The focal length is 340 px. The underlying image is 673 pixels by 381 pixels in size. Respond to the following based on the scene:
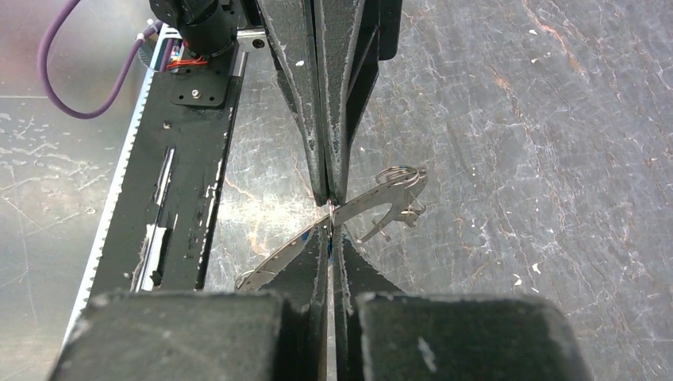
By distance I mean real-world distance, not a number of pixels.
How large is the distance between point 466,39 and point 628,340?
386 mm

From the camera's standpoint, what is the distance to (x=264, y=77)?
1.469ft

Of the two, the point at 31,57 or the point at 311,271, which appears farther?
the point at 31,57

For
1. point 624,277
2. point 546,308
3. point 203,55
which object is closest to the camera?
point 546,308

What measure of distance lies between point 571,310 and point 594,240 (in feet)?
0.266

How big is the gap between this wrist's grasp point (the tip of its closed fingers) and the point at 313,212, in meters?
0.238

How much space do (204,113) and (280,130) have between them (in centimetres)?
10.1

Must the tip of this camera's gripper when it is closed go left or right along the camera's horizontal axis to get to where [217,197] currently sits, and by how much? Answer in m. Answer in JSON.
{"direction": "left", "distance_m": 0.134}

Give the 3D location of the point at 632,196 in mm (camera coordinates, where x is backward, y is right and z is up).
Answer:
(-379, 332, -5)

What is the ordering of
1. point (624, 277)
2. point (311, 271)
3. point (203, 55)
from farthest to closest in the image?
point (203, 55), point (624, 277), point (311, 271)

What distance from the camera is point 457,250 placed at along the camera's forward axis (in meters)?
0.367

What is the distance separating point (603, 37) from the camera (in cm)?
44.8

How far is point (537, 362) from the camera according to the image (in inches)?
1.17

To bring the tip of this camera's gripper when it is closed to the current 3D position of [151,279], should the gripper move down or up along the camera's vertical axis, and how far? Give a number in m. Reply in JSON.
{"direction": "down", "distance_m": 0.077}

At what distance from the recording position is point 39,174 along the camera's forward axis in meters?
0.410

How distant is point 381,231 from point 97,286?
31.1cm

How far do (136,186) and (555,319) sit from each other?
1.470 feet

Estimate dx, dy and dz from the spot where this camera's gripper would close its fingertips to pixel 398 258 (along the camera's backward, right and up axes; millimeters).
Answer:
(-217, 69, -54)

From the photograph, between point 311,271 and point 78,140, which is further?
point 78,140

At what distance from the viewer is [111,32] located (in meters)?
0.480

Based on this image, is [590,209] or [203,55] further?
[203,55]

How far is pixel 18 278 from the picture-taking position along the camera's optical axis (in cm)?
37.2

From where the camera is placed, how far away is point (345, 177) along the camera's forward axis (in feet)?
0.430

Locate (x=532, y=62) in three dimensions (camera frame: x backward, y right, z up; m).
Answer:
(-0.440, 0.255, 0.167)

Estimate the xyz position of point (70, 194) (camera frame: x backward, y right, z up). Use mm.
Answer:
(-401, -312, -4)

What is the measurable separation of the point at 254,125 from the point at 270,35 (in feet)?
1.040

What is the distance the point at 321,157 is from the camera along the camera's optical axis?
127 millimetres
